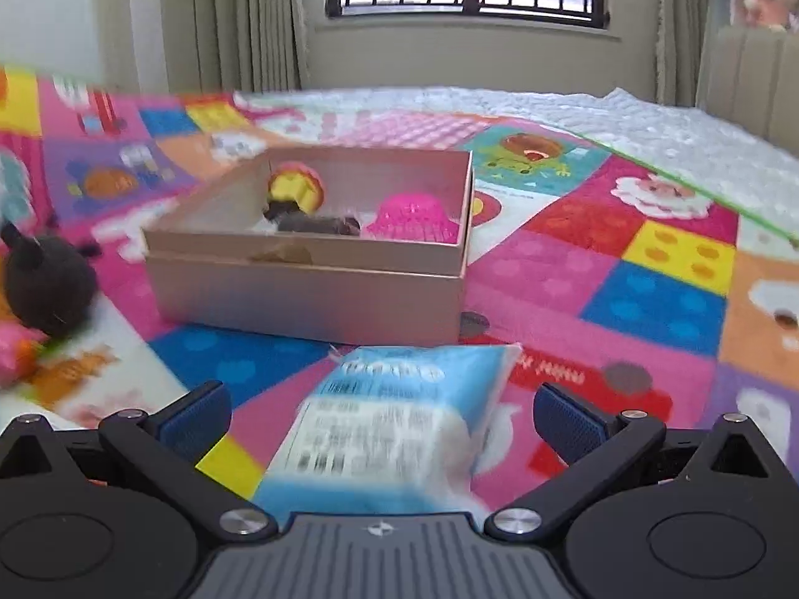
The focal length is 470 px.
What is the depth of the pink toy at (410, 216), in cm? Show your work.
Physical size: about 6.0 cm
Opposite edges: (376, 214), (450, 219)
Size in pixels = sqrt((450 - 376)^2 + (219 - 214)^2) = 74 px
Distance from the camera = focal length * physical size / size in pixels = 470 * 6.0 / 74 = 38.1 cm
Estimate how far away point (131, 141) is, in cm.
63.8
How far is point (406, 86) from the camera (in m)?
2.10
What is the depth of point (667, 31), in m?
1.69
